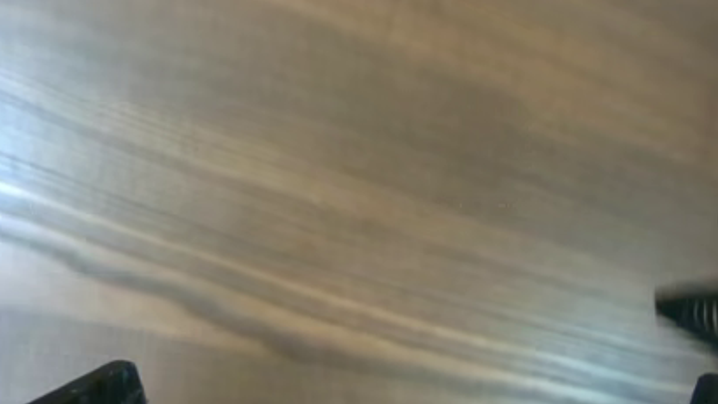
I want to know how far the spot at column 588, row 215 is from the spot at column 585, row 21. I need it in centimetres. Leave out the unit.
20.3
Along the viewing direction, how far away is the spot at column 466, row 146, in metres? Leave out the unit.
0.497
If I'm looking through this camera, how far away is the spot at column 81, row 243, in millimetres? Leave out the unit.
406
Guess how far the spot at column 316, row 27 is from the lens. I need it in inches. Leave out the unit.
18.9
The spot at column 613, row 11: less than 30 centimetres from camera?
no
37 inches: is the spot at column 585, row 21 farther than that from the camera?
no
